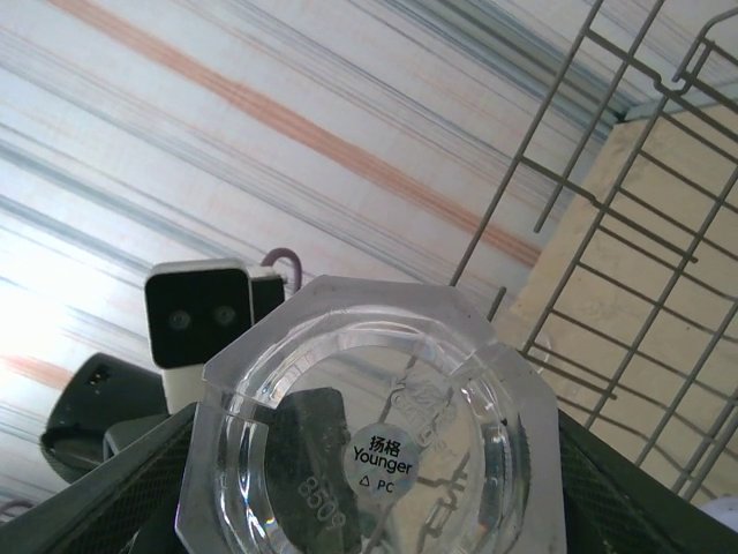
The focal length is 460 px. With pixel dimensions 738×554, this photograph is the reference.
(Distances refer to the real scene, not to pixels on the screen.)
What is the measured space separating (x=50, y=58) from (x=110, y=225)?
0.245 m

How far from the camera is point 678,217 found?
0.476 meters

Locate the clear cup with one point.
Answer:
[369, 392]

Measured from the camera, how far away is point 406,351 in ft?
0.288

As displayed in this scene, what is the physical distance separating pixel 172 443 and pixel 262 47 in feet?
2.316

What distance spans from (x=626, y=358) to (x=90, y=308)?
735 mm

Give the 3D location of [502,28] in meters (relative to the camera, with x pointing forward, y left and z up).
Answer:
(0.649, -0.196, 0.354)

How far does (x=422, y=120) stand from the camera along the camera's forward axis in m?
0.701

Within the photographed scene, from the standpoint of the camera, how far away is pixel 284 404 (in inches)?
3.35

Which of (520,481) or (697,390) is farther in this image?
(697,390)

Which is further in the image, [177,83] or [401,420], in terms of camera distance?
[177,83]

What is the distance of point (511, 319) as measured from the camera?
2.278 feet

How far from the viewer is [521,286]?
0.763 metres

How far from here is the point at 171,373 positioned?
0.626 ft

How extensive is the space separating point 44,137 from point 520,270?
0.762 metres

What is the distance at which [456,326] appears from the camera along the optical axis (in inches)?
3.44

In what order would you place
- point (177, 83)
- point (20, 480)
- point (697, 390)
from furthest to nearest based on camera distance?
point (20, 480)
point (177, 83)
point (697, 390)

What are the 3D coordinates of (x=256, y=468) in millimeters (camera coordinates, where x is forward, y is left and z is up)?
(80, 19, -34)
